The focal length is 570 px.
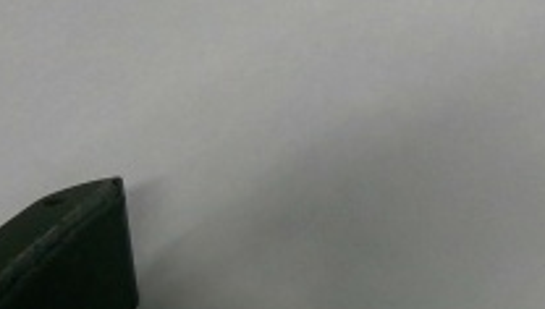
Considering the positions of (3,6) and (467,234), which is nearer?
(467,234)

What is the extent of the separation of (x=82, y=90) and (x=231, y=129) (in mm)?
36

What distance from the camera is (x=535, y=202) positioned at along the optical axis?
0.351 feet

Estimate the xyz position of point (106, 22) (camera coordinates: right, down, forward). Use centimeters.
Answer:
(-3.8, -3.1, 14.1)

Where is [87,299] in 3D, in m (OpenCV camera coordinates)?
(-0.024, 0.019, 0.080)

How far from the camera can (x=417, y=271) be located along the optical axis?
10.5 centimetres

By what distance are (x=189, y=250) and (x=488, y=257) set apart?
58 mm

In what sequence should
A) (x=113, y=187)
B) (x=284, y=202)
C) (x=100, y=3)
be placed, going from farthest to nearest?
(x=100, y=3) > (x=284, y=202) > (x=113, y=187)

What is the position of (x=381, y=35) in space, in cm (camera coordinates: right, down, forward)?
(2.5, -2.7, 12.9)

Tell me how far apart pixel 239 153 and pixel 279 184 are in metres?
0.01

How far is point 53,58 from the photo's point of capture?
13.8 cm

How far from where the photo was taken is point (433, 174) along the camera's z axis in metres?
0.11

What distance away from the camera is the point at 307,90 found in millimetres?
125

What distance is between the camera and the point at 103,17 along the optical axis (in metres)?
0.14

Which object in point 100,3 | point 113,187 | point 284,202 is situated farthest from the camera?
point 100,3

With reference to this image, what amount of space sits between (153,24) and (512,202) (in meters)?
0.09

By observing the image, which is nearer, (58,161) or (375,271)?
(375,271)

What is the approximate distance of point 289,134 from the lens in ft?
0.40

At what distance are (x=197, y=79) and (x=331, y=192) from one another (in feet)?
0.13

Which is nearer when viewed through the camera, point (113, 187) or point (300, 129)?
point (113, 187)

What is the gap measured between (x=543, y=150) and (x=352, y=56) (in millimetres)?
46

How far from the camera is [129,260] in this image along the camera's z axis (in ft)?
0.30

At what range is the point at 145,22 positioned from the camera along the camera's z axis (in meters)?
0.14
